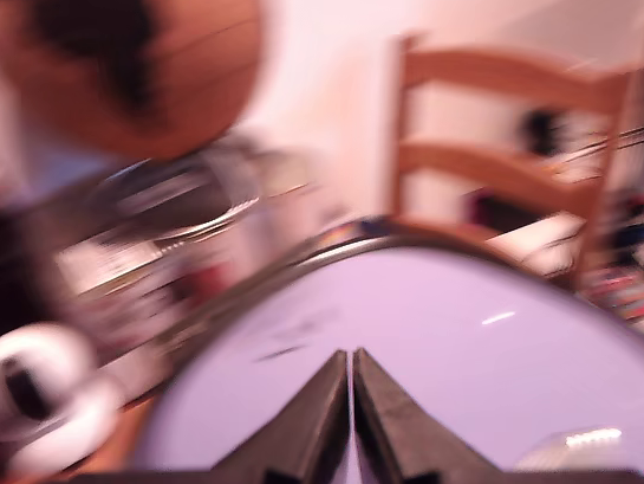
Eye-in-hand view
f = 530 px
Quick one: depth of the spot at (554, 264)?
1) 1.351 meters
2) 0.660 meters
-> 1) 1.351 meters
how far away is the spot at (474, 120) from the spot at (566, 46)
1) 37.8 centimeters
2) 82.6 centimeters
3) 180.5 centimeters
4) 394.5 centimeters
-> 1) 37.8 centimeters
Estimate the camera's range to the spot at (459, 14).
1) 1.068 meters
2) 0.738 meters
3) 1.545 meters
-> 1) 1.068 meters
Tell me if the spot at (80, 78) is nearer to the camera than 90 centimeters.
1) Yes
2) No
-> 1) Yes
